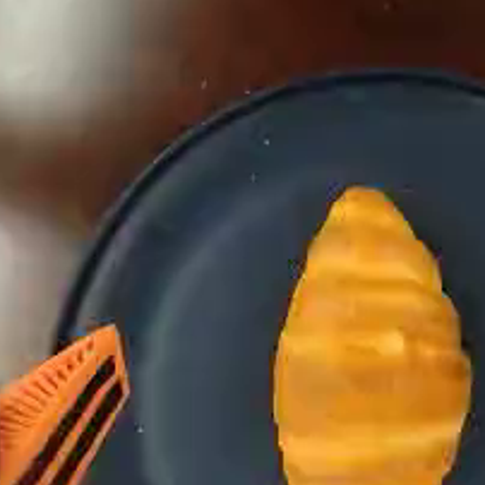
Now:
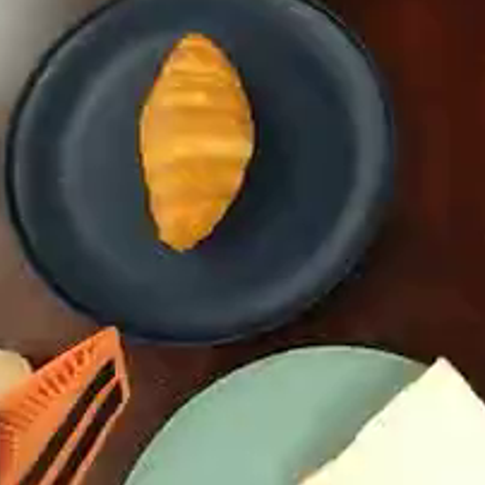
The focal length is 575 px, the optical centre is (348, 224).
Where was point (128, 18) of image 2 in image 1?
[239, 149]
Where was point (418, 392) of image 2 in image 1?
out of view
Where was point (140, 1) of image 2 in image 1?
[259, 120]
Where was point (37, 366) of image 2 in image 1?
out of view
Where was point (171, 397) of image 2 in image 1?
out of view
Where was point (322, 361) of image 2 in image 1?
out of view
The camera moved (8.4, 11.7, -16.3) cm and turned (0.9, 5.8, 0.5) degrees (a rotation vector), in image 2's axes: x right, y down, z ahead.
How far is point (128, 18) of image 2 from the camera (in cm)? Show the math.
Match in image 1: (239, 149)
Lens distortion: small
With the camera's turn undone = (239, 149) rotated by (-0.9, -5.8, -0.5) degrees = (177, 158)
Shift in y = 158 - 18 = 140 px
Pixels from centre = 158 - 224 = -66 px
Depth = (focal length · move down - pixels from centre · move ahead) / shift = (575 · 11.7 - (-66) · (-16.3)) / 140 = (6727.5 - 1075.8) / 140 = 5651.7 / 140 = 40.4 cm
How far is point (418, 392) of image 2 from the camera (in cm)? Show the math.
Match in image 1: out of view, so can't triangulate
Estimated depth ≈ 31.6 cm
